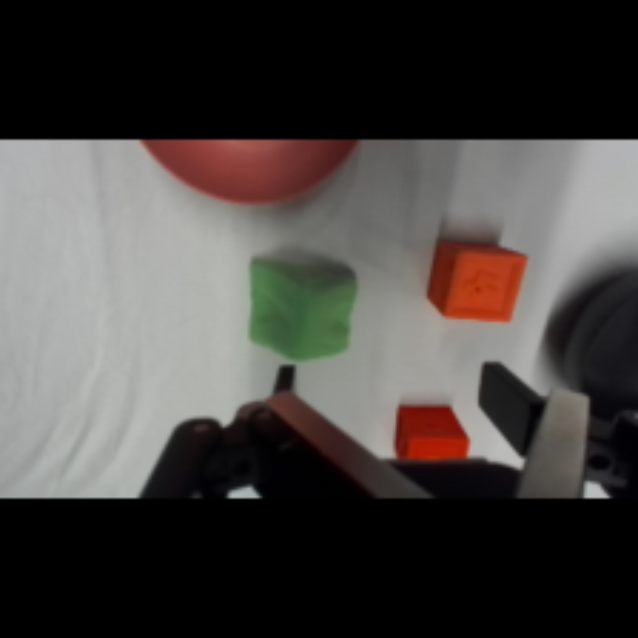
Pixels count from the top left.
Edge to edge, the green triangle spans 9 cm.
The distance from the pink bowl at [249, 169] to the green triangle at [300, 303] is 11 cm.
